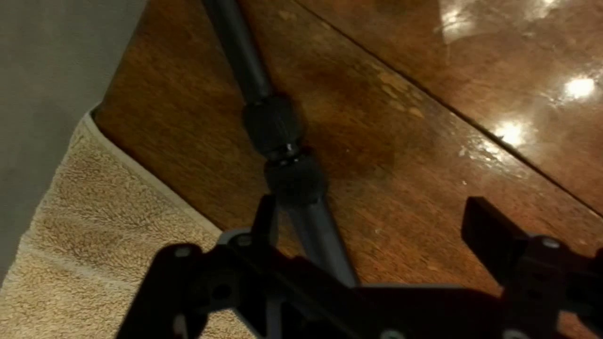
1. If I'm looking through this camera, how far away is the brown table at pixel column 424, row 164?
21.1 cm
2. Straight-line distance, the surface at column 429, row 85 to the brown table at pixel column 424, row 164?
4.7 cm
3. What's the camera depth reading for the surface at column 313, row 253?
21.0 cm
